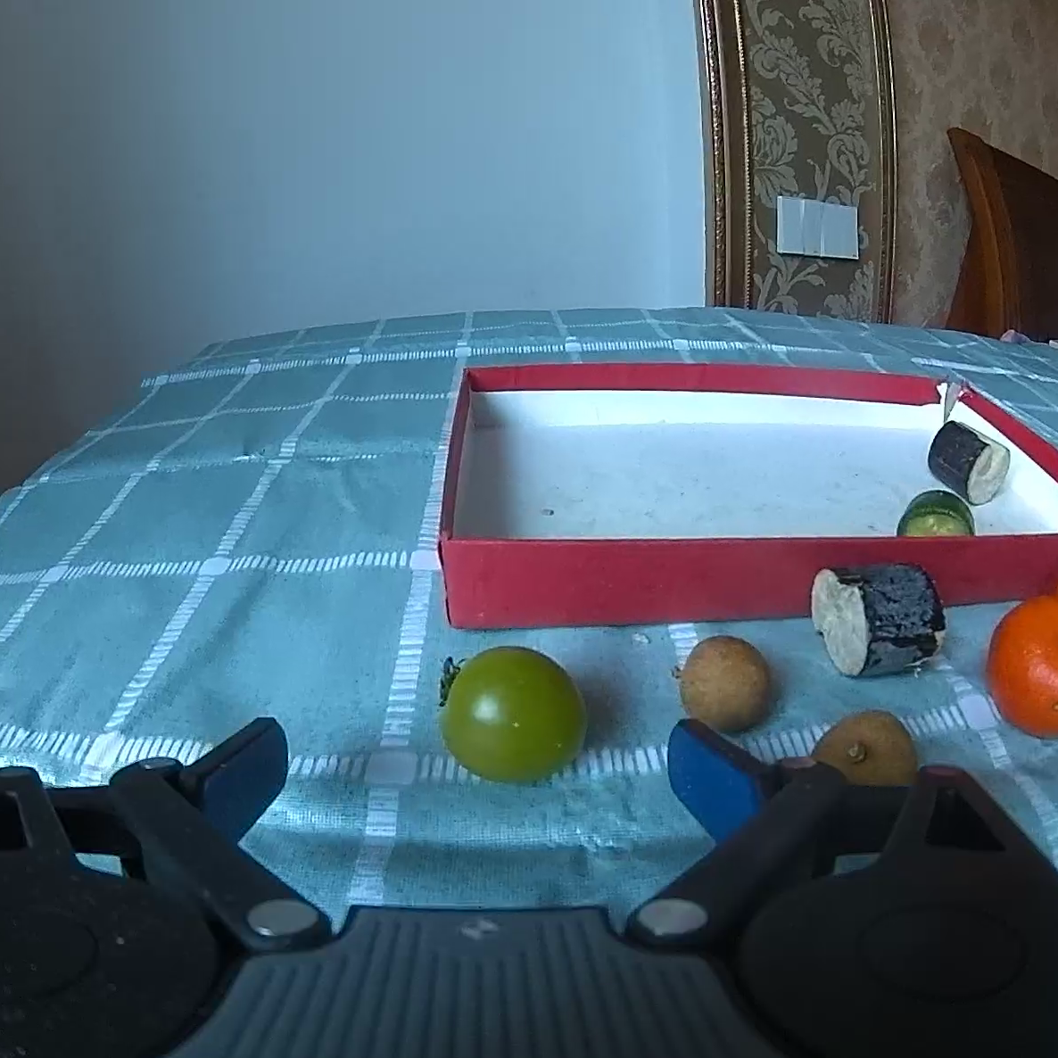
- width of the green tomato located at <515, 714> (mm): 35
